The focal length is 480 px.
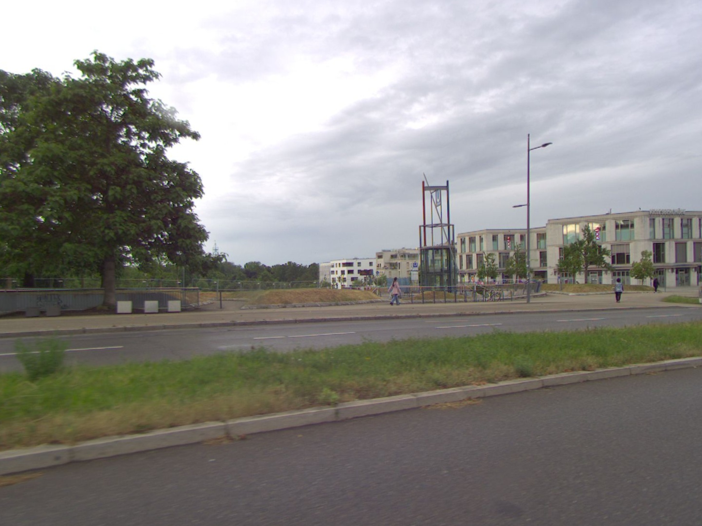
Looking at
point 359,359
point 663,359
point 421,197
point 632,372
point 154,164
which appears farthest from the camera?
point 421,197

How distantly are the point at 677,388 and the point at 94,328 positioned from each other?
12.5 metres

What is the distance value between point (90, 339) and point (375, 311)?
10.0 m

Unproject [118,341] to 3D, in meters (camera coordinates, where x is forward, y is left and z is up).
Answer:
(10.07, 5.07, -1.65)

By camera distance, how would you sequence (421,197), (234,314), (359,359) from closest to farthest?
(359,359), (234,314), (421,197)

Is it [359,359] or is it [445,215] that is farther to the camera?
[445,215]

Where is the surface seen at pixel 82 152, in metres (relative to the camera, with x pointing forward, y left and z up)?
(18.17, 10.50, 4.16)

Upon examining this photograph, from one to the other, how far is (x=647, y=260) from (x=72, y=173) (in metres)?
77.7

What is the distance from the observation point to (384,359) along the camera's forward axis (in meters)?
7.13

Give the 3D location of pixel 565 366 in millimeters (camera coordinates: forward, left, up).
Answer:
(7360, -3223, -1506)

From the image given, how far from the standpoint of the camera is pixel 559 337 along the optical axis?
9.44 meters

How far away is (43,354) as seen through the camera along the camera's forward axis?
5494mm

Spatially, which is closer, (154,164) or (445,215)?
(154,164)

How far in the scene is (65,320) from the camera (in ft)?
42.0

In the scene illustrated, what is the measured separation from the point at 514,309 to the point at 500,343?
43.3 feet

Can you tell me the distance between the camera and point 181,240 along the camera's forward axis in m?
19.6

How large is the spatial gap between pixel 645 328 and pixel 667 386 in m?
5.81

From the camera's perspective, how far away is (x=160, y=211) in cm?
1953

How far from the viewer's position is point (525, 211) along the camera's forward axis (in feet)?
101

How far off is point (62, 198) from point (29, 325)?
276 inches

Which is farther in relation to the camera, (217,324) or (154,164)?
(154,164)

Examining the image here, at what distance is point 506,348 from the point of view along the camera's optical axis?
27.8ft

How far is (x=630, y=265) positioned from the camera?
74.3 metres
